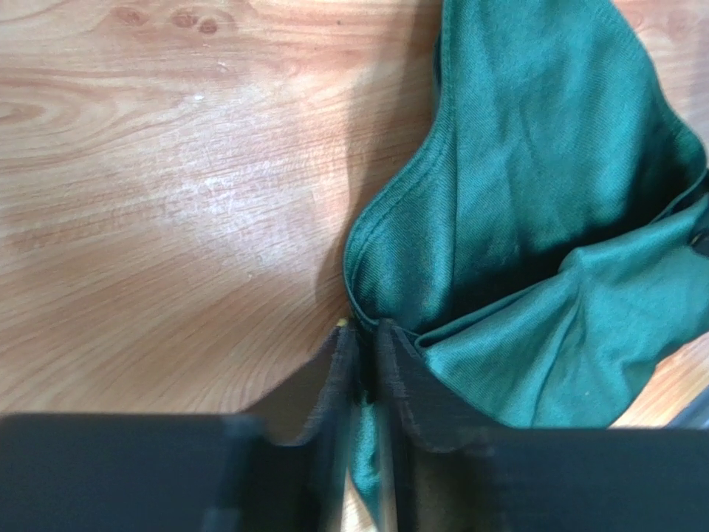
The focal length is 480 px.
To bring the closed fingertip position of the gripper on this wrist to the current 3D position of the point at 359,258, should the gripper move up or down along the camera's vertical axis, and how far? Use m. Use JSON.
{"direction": "up", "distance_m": 0.023}

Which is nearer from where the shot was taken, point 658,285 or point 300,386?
point 300,386

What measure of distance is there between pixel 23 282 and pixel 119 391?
3.4 centimetres

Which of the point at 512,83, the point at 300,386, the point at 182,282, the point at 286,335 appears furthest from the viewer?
the point at 512,83

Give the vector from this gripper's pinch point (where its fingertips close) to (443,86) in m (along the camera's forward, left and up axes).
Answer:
(0.001, -0.025, 0.076)

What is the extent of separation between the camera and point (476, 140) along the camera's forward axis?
16.7 cm

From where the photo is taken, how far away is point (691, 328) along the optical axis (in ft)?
0.881

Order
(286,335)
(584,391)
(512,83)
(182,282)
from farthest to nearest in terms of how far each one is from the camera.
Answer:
(584,391) > (512,83) > (286,335) > (182,282)

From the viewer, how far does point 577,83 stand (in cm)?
19.0

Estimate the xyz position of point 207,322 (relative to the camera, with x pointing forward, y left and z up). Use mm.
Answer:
(127, 39, -15)

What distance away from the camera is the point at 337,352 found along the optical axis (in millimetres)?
111

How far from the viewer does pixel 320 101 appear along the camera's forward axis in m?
0.131

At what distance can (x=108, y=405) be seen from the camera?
118 millimetres

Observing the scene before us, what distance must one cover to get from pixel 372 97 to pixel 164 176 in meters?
0.063

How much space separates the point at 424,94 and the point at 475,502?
139mm

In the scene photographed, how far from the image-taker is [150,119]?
109mm

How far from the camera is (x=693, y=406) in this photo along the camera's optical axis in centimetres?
36.7

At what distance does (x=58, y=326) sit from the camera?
10.8cm

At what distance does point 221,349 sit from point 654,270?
0.214m

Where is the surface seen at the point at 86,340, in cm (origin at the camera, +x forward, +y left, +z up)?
(11.2, 6.2, -1.7)

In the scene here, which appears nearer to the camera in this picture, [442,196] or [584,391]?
[442,196]

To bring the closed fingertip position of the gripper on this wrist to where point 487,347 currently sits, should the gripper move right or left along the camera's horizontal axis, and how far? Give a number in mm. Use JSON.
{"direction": "right", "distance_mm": 48}

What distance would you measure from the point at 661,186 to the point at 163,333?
241 mm

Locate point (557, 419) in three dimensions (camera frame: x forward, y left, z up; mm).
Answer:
(222, -96, -72)

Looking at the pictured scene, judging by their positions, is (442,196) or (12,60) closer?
(12,60)

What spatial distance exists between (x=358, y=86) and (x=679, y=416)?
0.369 m

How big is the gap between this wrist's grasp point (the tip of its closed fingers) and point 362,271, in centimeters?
1.9
